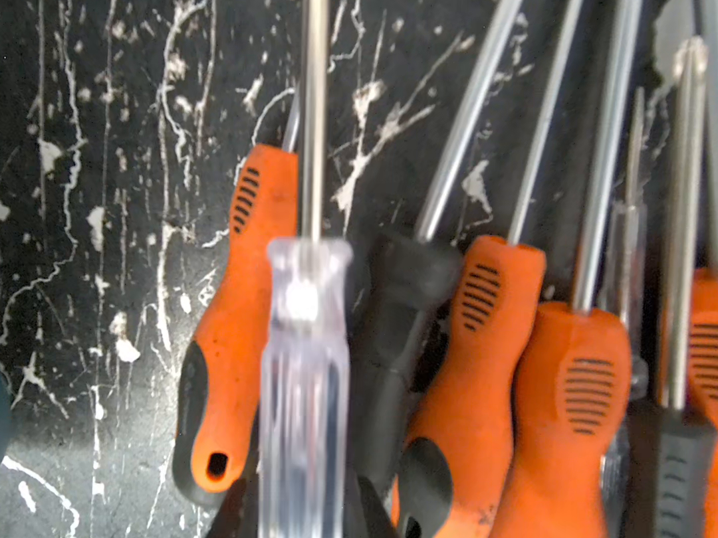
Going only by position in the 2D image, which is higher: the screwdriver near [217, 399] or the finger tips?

The screwdriver near [217, 399] is higher in the 2D image.

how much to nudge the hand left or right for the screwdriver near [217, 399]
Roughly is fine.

Looks like 2 cm to the left.

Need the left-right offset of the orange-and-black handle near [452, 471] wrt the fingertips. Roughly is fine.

That's 3 cm to the right.

